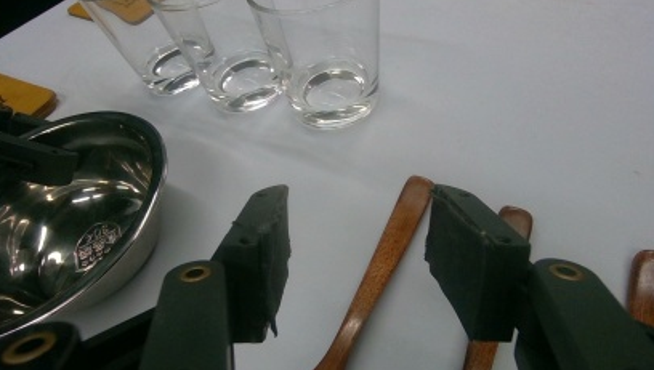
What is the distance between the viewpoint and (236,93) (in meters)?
0.253

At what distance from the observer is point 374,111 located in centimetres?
23.9

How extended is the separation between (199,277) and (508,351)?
0.444 feet

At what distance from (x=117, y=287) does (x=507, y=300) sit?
182 millimetres

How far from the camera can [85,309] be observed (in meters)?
0.187

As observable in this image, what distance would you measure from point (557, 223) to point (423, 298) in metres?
0.078

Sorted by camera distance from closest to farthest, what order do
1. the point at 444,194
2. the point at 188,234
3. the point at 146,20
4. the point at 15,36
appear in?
1. the point at 444,194
2. the point at 188,234
3. the point at 146,20
4. the point at 15,36

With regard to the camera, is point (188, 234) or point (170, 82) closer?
point (188, 234)

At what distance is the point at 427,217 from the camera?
184 mm

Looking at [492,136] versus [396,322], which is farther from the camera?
[492,136]

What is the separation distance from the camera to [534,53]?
24.8 cm

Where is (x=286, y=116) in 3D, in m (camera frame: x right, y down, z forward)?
(-0.029, -0.050, 0.252)

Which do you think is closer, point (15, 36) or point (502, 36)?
point (502, 36)

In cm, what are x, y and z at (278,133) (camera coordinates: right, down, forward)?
(-3.4, -3.6, 24.3)

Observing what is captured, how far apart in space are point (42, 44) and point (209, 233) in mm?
366

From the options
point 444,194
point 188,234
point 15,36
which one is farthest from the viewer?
point 15,36

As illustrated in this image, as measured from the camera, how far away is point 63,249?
0.211 m

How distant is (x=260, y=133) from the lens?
0.806ft

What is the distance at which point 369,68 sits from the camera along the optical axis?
214mm

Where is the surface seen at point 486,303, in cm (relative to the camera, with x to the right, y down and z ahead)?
(3.4, 2.5, 7.3)

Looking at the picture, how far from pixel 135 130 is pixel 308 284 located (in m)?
0.131

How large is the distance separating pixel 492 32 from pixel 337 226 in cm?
20.3

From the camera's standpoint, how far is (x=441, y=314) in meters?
0.155
